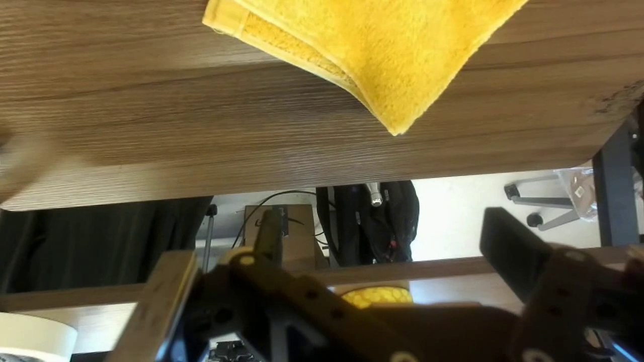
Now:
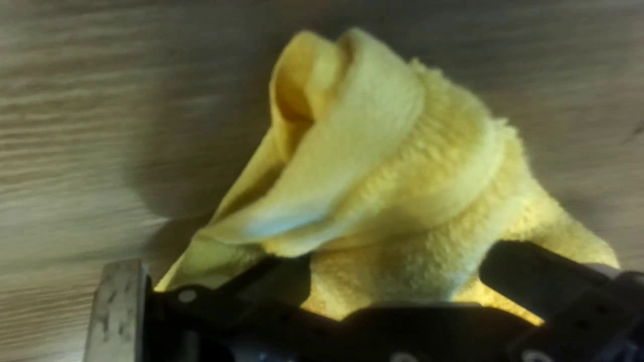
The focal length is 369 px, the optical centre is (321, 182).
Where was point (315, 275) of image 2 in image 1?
out of view
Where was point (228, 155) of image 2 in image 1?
out of view
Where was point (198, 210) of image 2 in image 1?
out of view
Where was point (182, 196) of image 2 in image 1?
out of view
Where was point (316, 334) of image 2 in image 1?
on the gripper
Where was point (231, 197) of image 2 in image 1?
out of view
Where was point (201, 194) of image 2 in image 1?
out of view
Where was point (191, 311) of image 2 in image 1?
on the gripper
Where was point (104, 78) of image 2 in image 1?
out of view
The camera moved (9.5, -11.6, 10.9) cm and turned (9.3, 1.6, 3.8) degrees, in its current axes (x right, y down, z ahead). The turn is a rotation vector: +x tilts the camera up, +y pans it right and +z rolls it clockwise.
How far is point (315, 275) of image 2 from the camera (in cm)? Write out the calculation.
In image 1: out of view, so can't triangulate
Estimated depth ≈ 13.2 cm
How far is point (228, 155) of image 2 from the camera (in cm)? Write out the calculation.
In image 1: out of view, so can't triangulate
Estimated depth ≈ 10.7 cm
